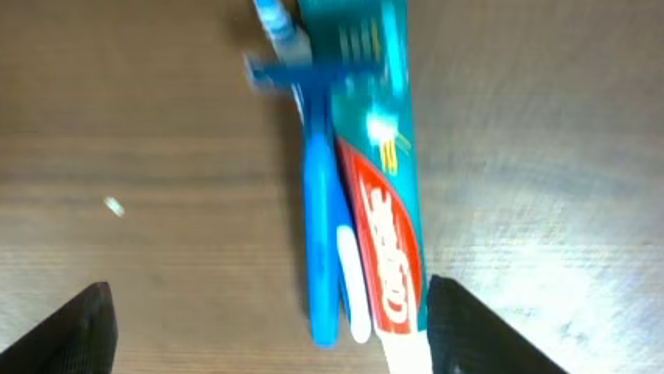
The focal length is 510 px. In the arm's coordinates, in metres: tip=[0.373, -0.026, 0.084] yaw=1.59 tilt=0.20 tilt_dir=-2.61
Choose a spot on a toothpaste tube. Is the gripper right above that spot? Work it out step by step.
Toothpaste tube: pixel (353, 0)
Spot straight below the gripper: (285, 153)
Gap right in the picture ≈ 0.021 m
Gap up in the picture ≈ 0.056 m
Picture right, in the arm's axes = (cos(yaw), sin(yaw)) = (cos(1.59), sin(1.59)) = (-0.019, 1.000)
Picture up, in the arm's axes = (-sin(yaw), cos(yaw)) = (-1.000, -0.019)
Move = gap right · picture right + gap up · picture up = 0.021 · (-0.019, 1.000) + 0.056 · (-1.000, -0.019) = (-0.056, 0.020) m
New position = tip + move = (0.373, -0.026) + (-0.056, 0.020) = (0.317, -0.006) m
Length of the move = √((-0.056)² + 0.020²) = 0.059 m
Lined up (within 0.02 m)? 0.059 ≥ 0.02, so no
